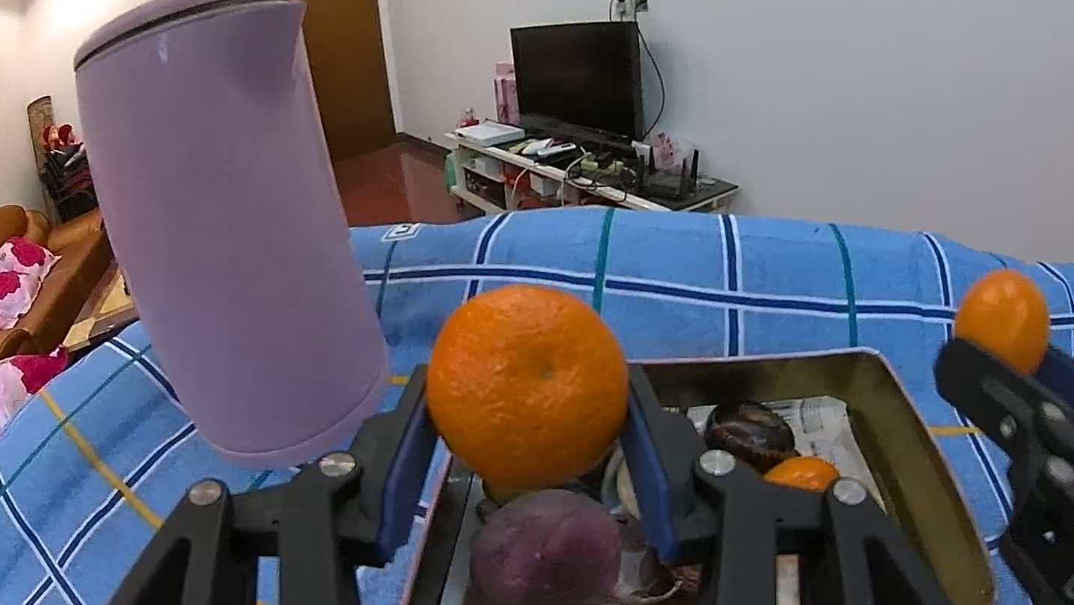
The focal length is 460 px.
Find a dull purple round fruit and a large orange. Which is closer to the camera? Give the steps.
Dull purple round fruit: pixel (546, 554), depth ≈ 11.6 cm
Large orange: pixel (525, 374), depth ≈ 9.0 cm
Compare the depths: 9.0 < 11.6
Closer to the camera: large orange
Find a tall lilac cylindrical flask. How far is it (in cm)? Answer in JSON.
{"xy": [195, 92], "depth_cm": 13.2}
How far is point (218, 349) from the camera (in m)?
0.172
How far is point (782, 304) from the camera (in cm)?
23.8
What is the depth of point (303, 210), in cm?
19.2
